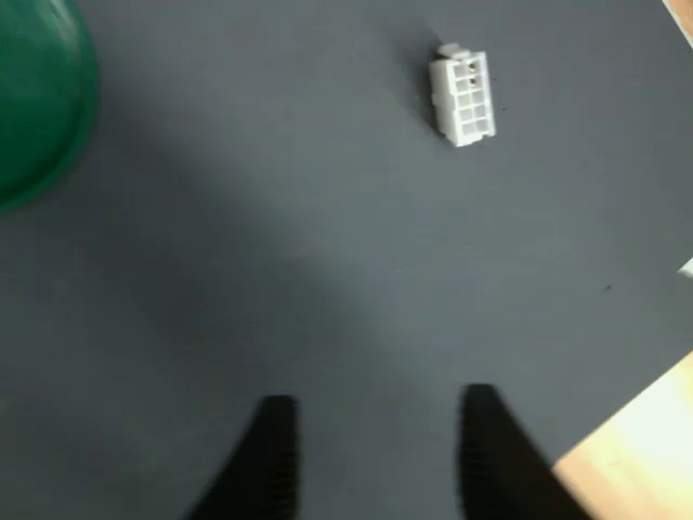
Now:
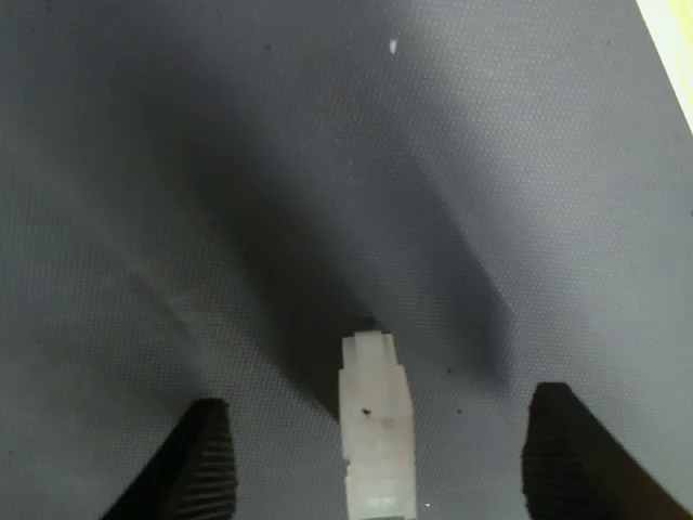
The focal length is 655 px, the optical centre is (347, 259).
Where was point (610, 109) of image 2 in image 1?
out of view
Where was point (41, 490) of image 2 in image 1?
[255, 215]
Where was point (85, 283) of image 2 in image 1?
[279, 56]
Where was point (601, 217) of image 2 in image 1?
out of view
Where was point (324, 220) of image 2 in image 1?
out of view
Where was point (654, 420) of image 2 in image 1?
[623, 112]
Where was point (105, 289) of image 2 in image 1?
[290, 59]
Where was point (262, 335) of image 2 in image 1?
[383, 80]
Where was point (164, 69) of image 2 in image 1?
out of view
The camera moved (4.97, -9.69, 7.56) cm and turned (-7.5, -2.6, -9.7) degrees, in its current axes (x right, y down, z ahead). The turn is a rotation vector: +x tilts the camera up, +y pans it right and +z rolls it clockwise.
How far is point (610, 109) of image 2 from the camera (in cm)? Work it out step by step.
In image 1: out of view, so can't triangulate
Depth by eye ≈ 11.5 cm
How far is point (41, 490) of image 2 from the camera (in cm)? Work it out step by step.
In image 1: (255, 215)
Lens distortion: small
With the camera's turn undone = (255, 215) rotated by (7.5, 2.6, 9.7) degrees = (300, 116)
Shift in y = 116 − 490 = -374 px
Pixels from centre = 116 − 259 = -143 px
Depth = (focal length × move down − pixels from centre × move ahead) ÷ shift = (655 × (-9.69) − (-143) × 7.56) ÷ (-374) = (-6346.95 − (-1081.08)) ÷ (-374) = -5265.87 ÷ (-374) = 14.1 cm
